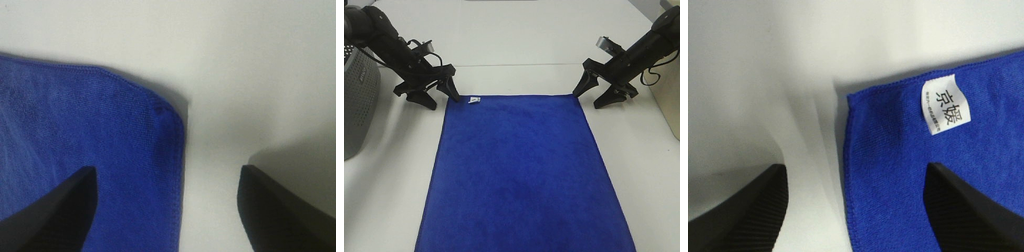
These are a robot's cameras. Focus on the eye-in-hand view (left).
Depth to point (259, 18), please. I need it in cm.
11.1 cm, roughly.
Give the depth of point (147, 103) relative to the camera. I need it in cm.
It's about 14.5 cm away.
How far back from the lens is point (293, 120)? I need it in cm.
I'd estimate 11.5 cm.
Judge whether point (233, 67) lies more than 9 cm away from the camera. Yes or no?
Yes
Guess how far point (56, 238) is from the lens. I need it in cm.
The depth is 8.0 cm.
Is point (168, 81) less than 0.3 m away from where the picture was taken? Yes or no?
Yes
